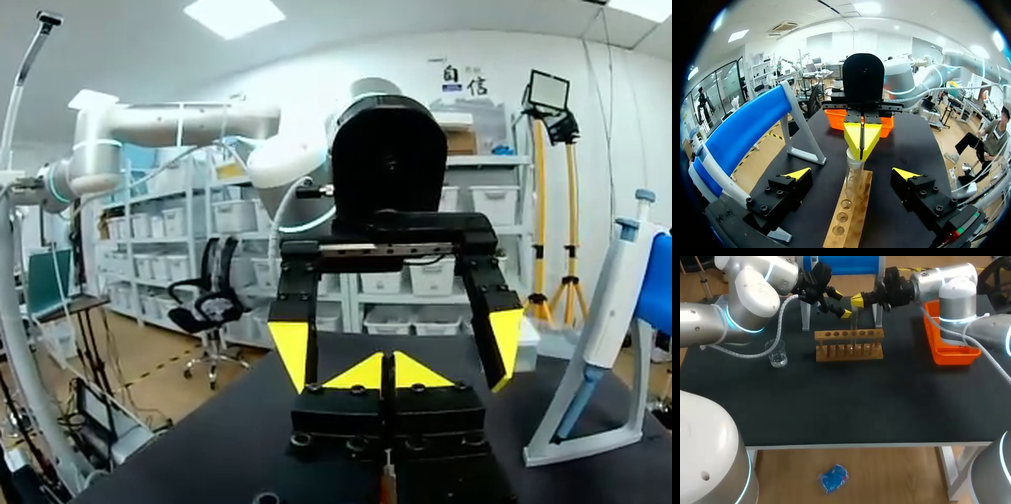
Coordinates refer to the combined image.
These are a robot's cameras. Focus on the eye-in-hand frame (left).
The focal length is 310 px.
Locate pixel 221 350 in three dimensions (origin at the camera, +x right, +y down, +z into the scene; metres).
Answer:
(-0.953, 0.781, 2.300)

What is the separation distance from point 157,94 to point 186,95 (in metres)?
0.418

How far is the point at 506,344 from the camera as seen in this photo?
0.121 metres

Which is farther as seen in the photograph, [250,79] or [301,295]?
[250,79]

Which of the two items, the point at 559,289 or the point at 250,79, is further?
the point at 250,79

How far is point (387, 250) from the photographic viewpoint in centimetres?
18.7

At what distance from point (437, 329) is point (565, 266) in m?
1.122

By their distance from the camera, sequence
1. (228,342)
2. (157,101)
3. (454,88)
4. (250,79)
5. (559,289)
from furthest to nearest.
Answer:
(157,101) → (250,79) → (228,342) → (454,88) → (559,289)

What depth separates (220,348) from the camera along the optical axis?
228.5cm

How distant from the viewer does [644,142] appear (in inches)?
57.77

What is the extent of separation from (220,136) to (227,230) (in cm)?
171.0

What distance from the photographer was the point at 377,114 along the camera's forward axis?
150mm

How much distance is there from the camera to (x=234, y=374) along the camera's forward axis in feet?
6.487

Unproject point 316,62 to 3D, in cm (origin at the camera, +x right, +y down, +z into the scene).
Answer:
(-24.7, -171.1, 242.8)

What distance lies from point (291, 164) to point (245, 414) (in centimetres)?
36.7

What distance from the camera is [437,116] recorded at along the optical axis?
1.733 m

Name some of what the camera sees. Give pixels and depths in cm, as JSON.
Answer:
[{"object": "pipette", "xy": [602, 328], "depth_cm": 16.1}]

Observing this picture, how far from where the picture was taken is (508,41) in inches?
71.50
